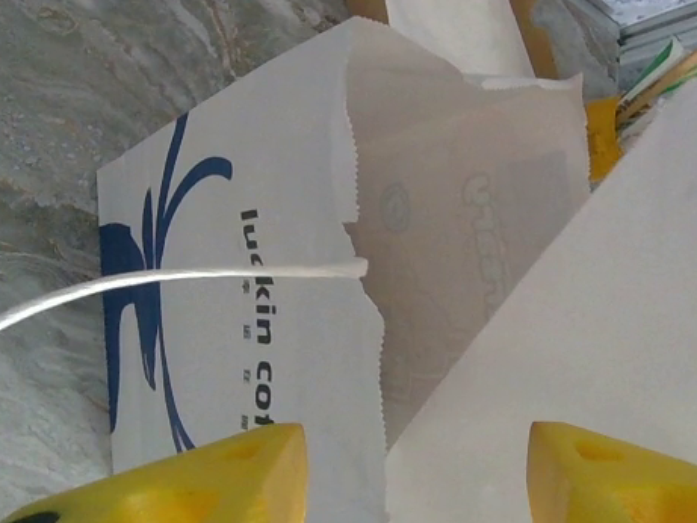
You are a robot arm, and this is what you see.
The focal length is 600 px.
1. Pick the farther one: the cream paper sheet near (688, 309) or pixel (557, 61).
pixel (557, 61)
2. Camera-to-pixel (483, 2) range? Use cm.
60 cm
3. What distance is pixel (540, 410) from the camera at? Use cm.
19 cm
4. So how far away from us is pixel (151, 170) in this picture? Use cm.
31 cm
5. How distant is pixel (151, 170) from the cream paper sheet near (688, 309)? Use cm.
25 cm
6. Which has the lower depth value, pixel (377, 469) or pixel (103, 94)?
pixel (377, 469)
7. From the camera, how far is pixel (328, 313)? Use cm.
18 cm
